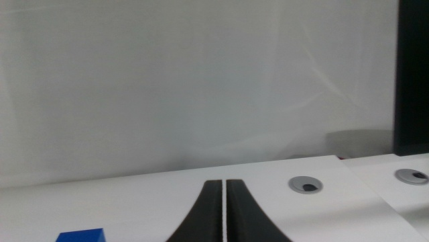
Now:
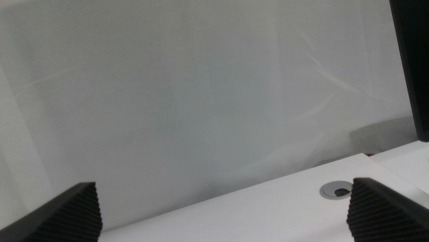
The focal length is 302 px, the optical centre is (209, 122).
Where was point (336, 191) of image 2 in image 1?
[304, 186]
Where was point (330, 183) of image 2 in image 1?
[300, 177]
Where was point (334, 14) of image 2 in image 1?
[341, 13]
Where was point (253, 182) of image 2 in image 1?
[225, 162]
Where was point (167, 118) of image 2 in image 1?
[152, 80]
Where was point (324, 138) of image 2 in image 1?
[303, 133]
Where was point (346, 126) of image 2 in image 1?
[325, 127]
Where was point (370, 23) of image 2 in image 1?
[372, 30]
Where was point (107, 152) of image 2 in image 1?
[83, 102]
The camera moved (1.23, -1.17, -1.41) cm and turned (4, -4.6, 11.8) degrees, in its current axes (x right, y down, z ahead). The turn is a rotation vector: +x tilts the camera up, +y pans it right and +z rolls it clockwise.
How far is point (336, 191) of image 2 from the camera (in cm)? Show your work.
Match in image 1: (304, 186)
Lens distortion: small
Corrected for the turn = (304, 186) rotated by (-4, 4.6, -11.8) degrees = (347, 186)
Parallax in x = 347 − 336 = 11 px
Pixels from centre = 347 − 209 = 138 px
Depth = (focal length × move right − pixels from centre × move ahead) / parallax = (302 × 1.23 − 138 × (-1.41)) / 11 = (371.46 − (-194.58)) / 11 = 566.04 / 11 = 51.5 cm
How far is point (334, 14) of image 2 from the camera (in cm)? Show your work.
Match in image 1: (341, 13)
Lens distortion: small
Corrected for the turn = (341, 13) rotated by (-4, 4.6, -11.8) degrees = (343, 6)
Parallax in x = 343 − 334 = 9 px, too small to triangulate
Depth ≈ 59.0 cm
